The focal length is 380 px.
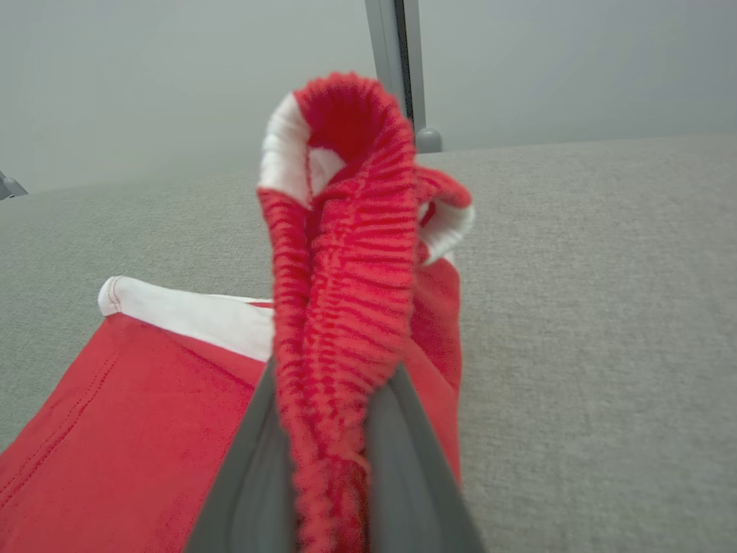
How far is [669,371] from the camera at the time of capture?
0.512 feet

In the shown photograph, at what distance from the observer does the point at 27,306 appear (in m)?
0.255

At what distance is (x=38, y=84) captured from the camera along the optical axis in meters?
0.626

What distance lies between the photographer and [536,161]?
28.6 centimetres

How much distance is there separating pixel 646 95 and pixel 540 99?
0.414 ft

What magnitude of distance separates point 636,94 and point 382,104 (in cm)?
57.5

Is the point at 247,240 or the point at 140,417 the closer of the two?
the point at 140,417

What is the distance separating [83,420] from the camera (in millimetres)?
173

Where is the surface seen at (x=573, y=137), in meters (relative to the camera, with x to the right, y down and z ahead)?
(0.290, -0.199, 0.545)

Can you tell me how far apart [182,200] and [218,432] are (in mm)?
251

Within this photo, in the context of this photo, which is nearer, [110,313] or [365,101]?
[365,101]

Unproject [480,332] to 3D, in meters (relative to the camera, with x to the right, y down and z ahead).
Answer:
(0.053, 0.026, 0.181)

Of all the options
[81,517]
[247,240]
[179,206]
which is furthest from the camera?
[179,206]

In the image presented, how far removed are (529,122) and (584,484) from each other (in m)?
0.525

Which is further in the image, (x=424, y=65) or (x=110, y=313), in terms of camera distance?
(x=424, y=65)

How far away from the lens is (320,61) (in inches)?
20.54

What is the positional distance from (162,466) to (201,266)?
134mm

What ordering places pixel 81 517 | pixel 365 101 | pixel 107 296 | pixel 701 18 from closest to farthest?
1. pixel 365 101
2. pixel 81 517
3. pixel 107 296
4. pixel 701 18

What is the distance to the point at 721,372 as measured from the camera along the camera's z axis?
153 mm

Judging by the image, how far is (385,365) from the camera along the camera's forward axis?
0.236 ft

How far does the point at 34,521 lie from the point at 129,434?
48mm

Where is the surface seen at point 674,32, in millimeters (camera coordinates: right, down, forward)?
(352, -281, 433)

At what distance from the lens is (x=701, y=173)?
0.242 m
